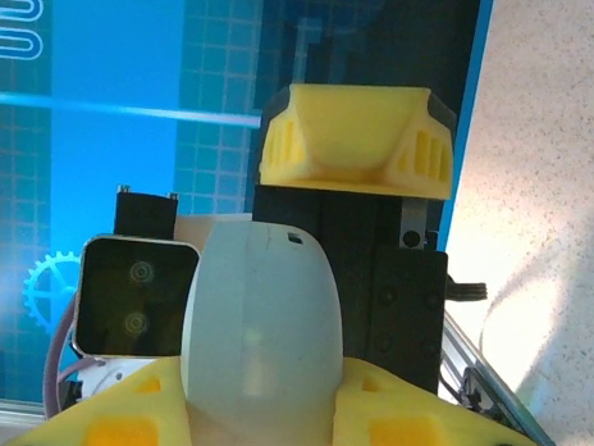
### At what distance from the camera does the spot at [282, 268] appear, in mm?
Roughly 85 millimetres.

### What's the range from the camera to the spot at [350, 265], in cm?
Roughly 17.8 centimetres.

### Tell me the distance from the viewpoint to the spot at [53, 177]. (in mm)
Roughly 740 millimetres.

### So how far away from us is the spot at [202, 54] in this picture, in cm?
Roughly 70.8 centimetres.

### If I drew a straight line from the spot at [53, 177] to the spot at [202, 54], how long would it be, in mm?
Roughly 297 millimetres.

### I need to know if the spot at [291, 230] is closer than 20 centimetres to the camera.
Yes.

